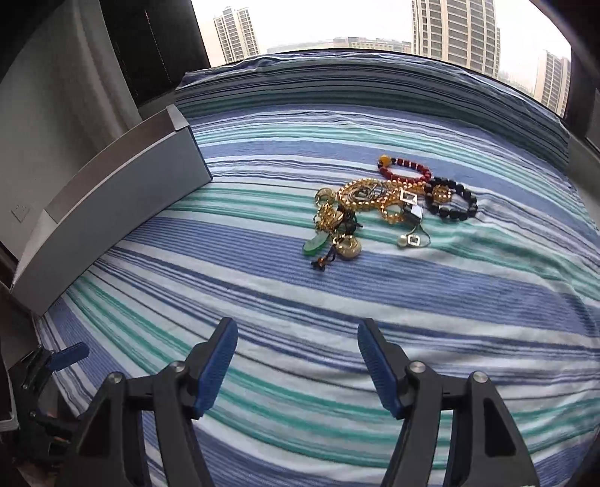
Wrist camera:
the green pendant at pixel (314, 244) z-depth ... 21.5cm.
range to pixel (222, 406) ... 14.6cm.
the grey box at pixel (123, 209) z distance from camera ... 25.8cm.
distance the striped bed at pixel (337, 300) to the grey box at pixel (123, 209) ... 31.0cm.
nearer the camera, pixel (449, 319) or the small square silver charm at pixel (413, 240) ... Pixel (449, 319).
